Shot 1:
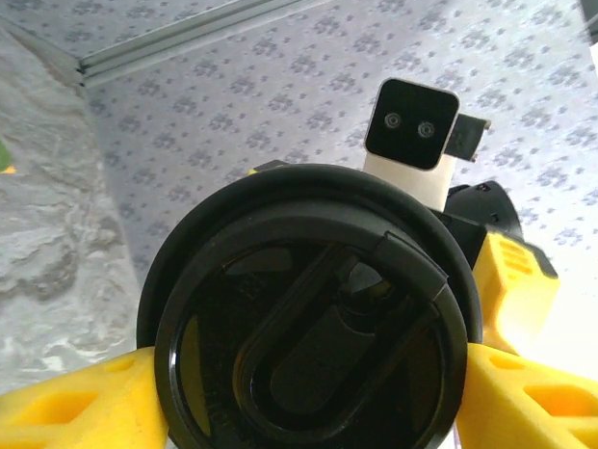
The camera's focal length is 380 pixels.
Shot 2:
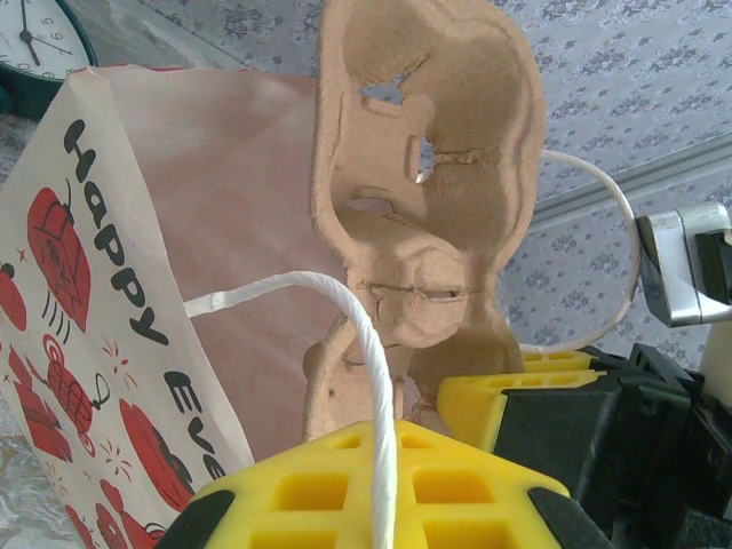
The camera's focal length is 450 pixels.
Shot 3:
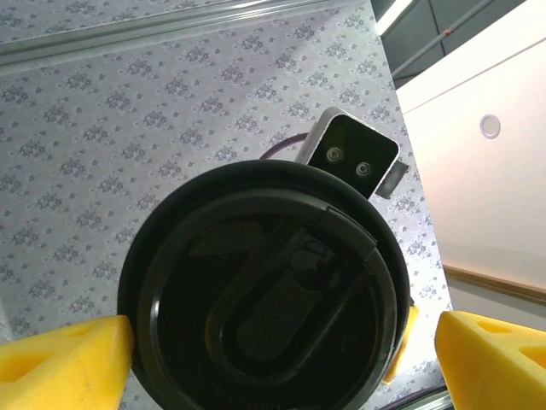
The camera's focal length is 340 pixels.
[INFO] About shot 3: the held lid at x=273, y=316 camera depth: 0.090 meters
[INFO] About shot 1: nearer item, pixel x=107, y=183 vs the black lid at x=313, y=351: the black lid at x=313, y=351
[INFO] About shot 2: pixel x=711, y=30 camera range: 0.521 meters
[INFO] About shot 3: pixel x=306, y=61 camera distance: 0.796 meters
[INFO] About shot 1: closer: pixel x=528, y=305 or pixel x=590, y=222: pixel x=528, y=305
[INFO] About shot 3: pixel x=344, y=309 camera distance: 0.093 meters
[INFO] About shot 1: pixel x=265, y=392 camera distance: 0.084 meters
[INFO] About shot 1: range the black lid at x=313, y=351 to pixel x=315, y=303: 0.011 meters
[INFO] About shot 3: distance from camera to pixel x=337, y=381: 0.095 meters
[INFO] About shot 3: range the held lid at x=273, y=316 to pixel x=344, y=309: 0.020 meters
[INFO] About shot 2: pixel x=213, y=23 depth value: 0.483 meters
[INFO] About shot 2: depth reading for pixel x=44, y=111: 0.332 meters
